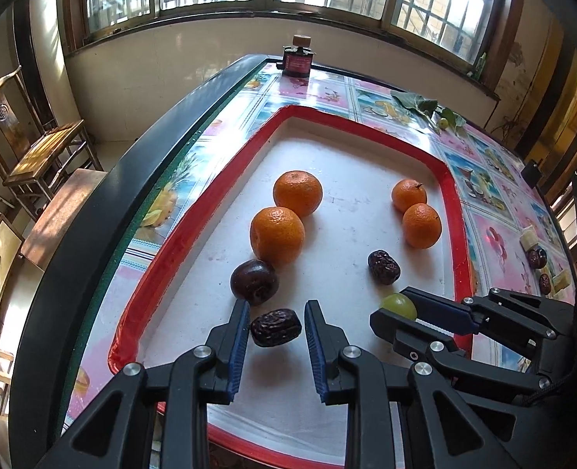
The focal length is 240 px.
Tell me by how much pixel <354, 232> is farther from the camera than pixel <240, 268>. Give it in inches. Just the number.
2.0
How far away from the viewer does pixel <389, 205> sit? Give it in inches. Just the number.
8.0
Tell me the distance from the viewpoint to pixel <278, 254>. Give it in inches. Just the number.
5.3
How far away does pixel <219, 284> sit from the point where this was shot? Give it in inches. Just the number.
5.6
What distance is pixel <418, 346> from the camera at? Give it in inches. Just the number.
3.5
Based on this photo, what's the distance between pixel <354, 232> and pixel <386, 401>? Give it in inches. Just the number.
5.4
